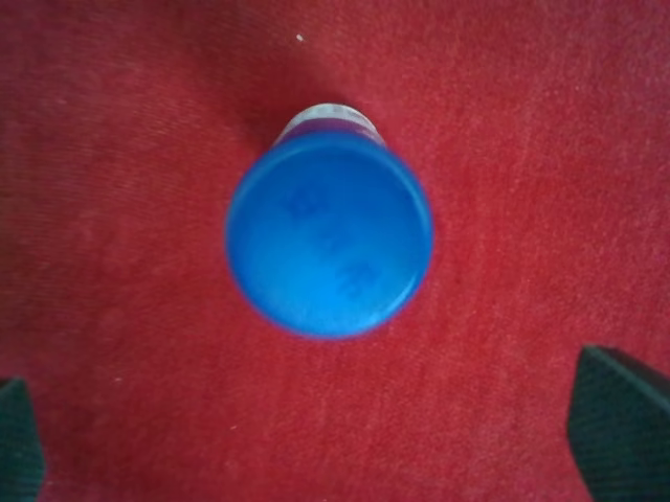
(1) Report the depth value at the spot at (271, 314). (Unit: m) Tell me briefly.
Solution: The depth of the spot at (271, 314) is 0.162 m.
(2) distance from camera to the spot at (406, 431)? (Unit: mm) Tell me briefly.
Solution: Seen from the camera, the spot at (406, 431) lies at a depth of 372 mm.
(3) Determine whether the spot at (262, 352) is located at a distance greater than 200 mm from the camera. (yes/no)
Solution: Yes.
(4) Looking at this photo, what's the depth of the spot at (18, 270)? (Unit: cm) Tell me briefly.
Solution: Looking through the camera, the spot at (18, 270) is about 34.6 cm away.
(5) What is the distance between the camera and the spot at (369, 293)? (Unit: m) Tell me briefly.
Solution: Relative to the camera, the spot at (369, 293) sits at a depth of 0.160 m.
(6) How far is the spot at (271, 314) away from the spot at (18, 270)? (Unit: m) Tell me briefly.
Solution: The distance from the spot at (271, 314) to the spot at (18, 270) is 0.241 m.
